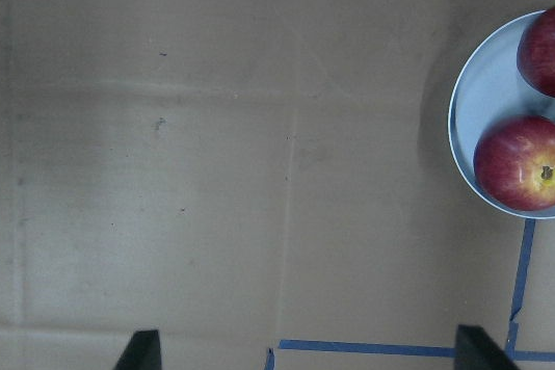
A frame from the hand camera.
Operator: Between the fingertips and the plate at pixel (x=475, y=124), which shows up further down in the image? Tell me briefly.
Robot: The fingertips are further down in the image.
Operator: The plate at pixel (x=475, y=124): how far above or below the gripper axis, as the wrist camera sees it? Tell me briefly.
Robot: Move 67 mm up.
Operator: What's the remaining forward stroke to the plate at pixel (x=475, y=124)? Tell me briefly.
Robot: 284 mm in the pointing direction.
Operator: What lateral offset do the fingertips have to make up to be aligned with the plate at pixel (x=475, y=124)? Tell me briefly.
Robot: Best guess: 171 mm to the right.
